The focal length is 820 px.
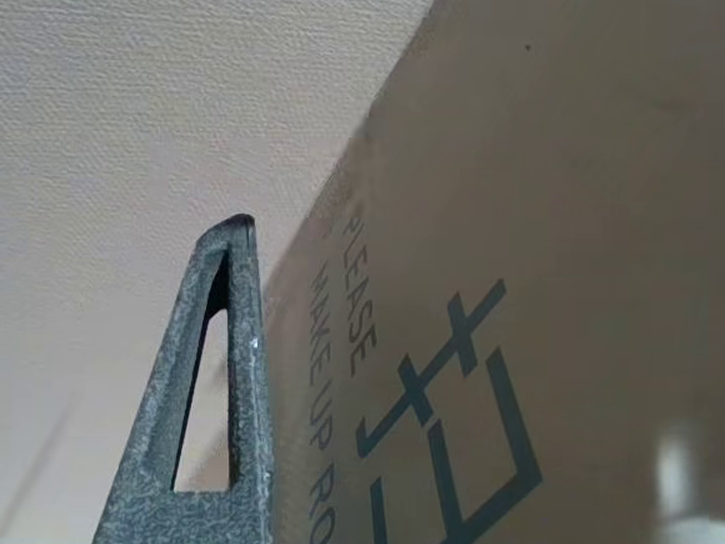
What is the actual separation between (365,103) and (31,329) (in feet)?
0.43

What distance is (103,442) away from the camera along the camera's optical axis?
1.184ft

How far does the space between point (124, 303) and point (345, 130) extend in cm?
9.6

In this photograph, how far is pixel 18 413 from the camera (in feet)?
1.00

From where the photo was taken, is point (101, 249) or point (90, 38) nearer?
point (90, 38)

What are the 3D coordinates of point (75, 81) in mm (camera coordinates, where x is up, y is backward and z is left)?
(44, -179, 65)

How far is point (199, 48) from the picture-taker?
7.33 inches

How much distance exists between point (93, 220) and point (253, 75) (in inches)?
2.51

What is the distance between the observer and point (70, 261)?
23.5 centimetres

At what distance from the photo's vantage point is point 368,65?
0.704 ft

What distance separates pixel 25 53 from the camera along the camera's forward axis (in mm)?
167

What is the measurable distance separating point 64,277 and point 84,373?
6.9 cm

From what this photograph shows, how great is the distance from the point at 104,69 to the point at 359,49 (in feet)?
0.21

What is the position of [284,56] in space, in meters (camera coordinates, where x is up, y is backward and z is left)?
(0.053, -0.200, 0.020)

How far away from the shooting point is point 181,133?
208 mm

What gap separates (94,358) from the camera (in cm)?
29.1

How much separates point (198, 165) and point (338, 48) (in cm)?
5.0

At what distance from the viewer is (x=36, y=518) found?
0.42m

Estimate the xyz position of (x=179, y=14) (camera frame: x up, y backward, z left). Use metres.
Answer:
(0.057, -0.175, 0.040)
